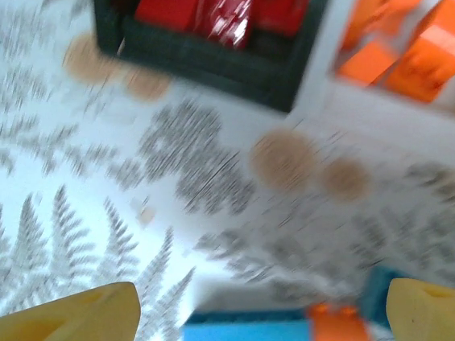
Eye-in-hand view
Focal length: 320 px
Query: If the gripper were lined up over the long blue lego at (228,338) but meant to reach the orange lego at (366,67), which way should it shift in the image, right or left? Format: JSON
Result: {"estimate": "right"}
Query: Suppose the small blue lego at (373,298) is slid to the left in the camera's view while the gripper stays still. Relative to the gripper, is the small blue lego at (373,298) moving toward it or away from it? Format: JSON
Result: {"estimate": "toward it"}
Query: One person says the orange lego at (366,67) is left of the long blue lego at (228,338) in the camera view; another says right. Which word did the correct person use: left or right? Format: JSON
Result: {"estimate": "right"}
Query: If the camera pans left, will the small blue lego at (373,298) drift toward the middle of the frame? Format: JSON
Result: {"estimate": "no"}
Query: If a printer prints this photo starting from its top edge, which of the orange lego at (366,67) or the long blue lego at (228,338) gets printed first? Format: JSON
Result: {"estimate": "the orange lego"}
